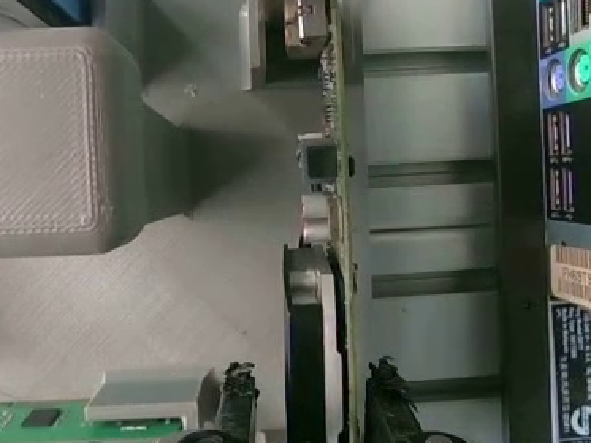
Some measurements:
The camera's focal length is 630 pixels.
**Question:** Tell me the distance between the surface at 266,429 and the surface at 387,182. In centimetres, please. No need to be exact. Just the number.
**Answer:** 10

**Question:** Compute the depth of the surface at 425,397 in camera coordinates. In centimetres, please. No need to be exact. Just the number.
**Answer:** 23

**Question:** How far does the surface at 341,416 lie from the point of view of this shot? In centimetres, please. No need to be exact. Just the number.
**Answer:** 15

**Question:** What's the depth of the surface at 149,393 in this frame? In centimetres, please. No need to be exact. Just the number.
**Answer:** 21

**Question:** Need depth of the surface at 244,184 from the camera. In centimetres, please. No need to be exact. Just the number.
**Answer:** 22

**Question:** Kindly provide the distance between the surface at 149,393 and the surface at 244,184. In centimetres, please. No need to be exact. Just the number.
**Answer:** 8

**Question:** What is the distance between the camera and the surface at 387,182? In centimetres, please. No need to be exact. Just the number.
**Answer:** 22

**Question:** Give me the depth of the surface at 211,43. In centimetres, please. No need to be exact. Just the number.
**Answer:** 21

